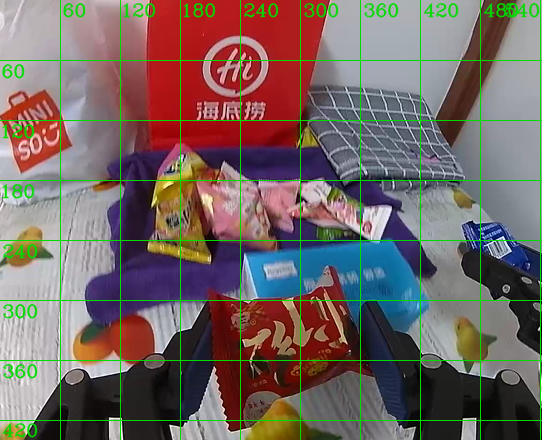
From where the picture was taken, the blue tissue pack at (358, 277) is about 23cm away.
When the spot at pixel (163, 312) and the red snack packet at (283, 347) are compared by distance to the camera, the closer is the red snack packet at (283, 347).
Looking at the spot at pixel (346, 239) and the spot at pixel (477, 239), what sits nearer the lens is the spot at pixel (477, 239).
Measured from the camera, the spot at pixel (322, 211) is 33cm away.
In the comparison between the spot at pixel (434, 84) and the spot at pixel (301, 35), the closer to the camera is the spot at pixel (301, 35).
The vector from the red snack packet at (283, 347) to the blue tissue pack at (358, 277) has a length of 15cm.
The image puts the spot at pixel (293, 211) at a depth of 34cm.
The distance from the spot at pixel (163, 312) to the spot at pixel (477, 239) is 26cm.
